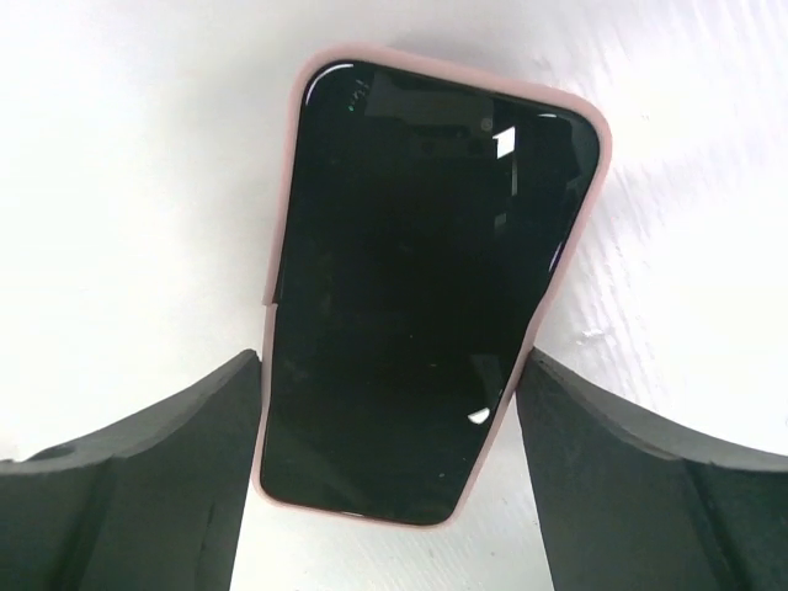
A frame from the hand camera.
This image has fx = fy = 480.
Could you tell me the width of the phone at [441, 184] (cm)?
7.4 cm.
camera to the pink case at [384, 56] distance pls
In cm, please.
10.7 cm.
Estimate the real-world distance between the pink case at [384, 56] and the phone at [441, 184]. In cm, please.
3.1 cm.
